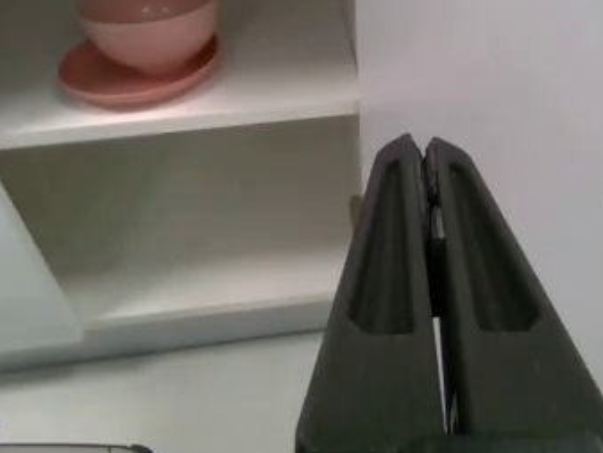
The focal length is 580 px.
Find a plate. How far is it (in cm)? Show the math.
Location: (133, 76)
Edges: (58, 77), (213, 73)
Size in pixels = sqrt((213 - 58)^2 + (77 - 73)^2) = 155 px
Physical size: about 15.3 cm
Depth = focal length * physical size / size in pixels = 580 * 15.3 / 155 = 57.3 cm
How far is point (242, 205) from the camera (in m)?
0.815
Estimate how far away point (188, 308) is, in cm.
71.4
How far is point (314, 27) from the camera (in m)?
0.656
